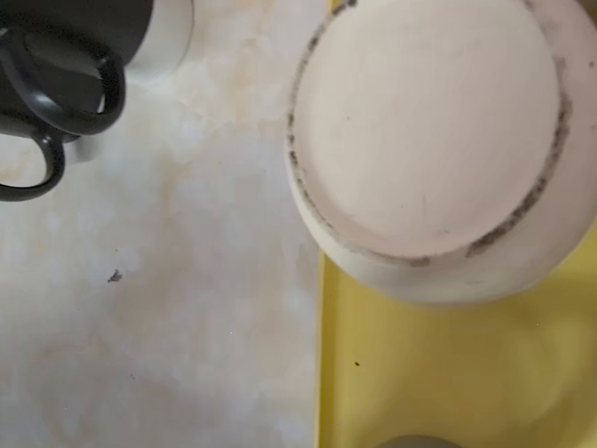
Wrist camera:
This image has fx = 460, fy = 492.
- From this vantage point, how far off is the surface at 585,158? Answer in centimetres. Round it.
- 9 cm
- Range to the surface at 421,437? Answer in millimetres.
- 191 mm
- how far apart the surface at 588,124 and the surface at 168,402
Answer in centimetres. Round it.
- 26 cm
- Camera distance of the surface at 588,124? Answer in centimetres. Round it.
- 9 cm
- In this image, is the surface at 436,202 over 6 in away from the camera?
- no
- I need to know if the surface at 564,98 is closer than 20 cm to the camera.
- yes
